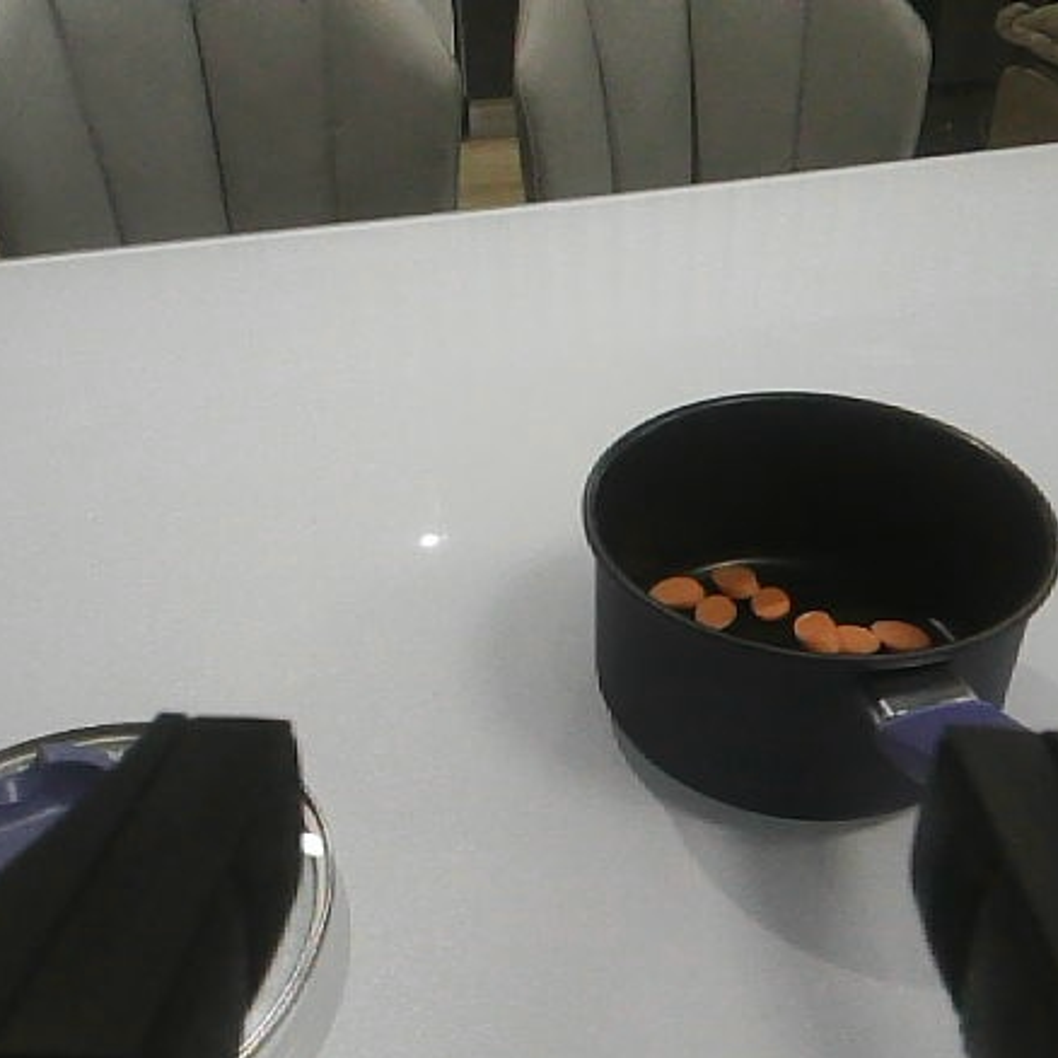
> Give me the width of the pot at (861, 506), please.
Around 14.7 centimetres across.
